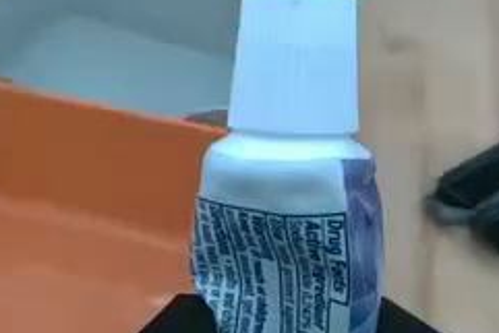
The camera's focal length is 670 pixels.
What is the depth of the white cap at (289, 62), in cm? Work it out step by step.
Actual size: about 1.7 cm
Edges: (237, 62), (357, 62)
Size in the image = 357 - 237 = 120 px
Depth = focal length * actual size / size in the image = 670 * 1.7 / 120 = 9.5 cm
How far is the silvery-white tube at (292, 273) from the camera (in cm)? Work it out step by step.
Actual size: about 2.6 cm
Edges: (193, 273), (379, 273)
Size in the image = 379 - 193 = 186 px
Depth = focal length * actual size / size in the image = 670 * 2.6 / 186 = 9.4 cm
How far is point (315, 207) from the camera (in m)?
0.085
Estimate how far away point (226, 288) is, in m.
0.091
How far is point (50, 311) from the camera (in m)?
0.337
